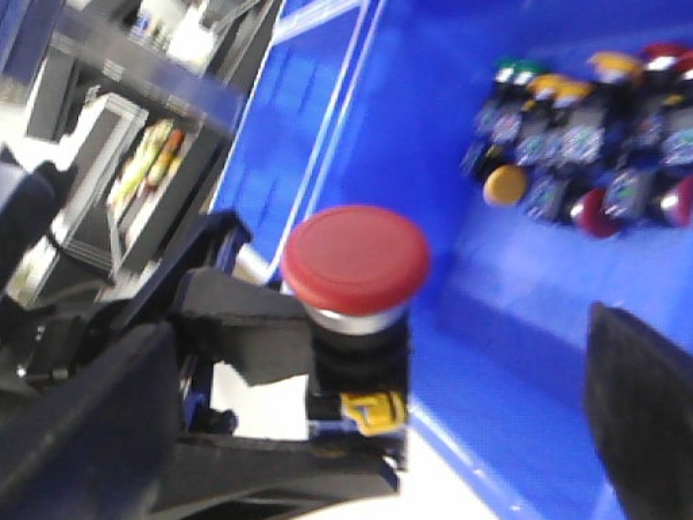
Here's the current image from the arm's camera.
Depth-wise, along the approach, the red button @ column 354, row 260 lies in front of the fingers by 5 centimeters.
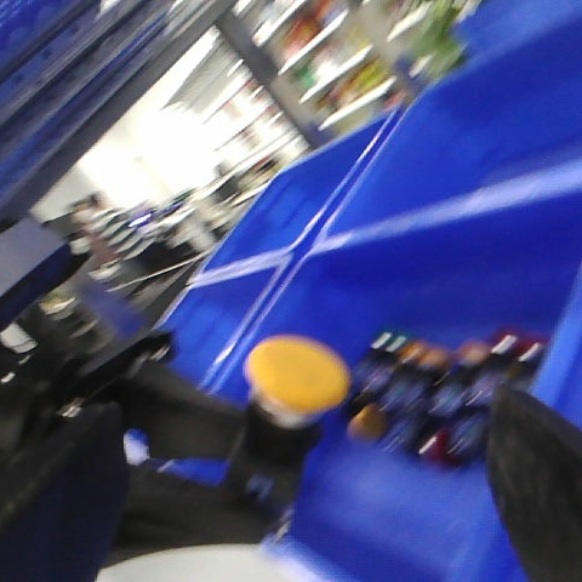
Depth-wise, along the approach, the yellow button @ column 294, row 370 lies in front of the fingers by 9 centimeters.
